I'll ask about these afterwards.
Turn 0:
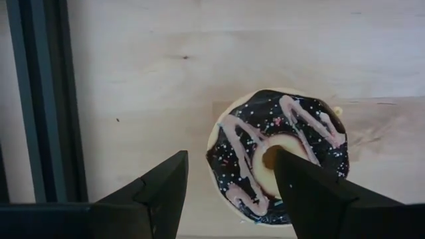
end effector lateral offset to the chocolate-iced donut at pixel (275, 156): 2.0 centimeters to the right
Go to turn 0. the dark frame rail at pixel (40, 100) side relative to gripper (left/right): left
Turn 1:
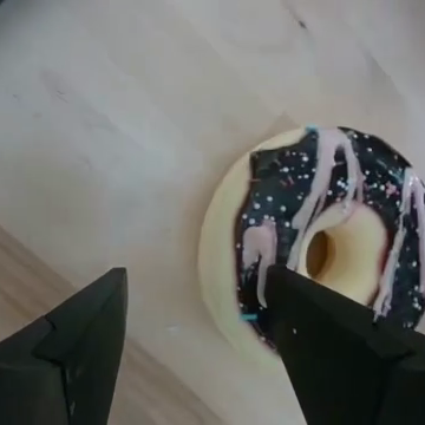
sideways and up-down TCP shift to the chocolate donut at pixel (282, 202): 2.4 centimeters to the right, then 2.1 centimeters up
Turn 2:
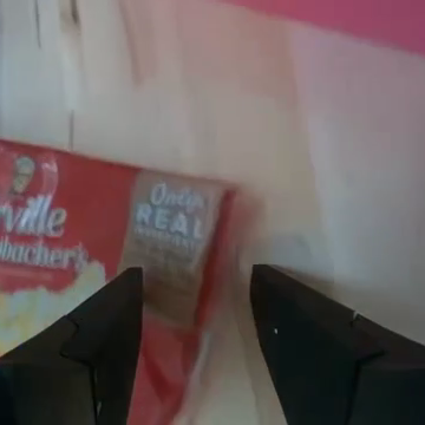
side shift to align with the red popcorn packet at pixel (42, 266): 5.7 centimeters to the left
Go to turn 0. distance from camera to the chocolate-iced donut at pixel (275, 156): 10.4 centimeters
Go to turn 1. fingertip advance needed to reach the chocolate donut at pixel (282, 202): 1.1 centimeters
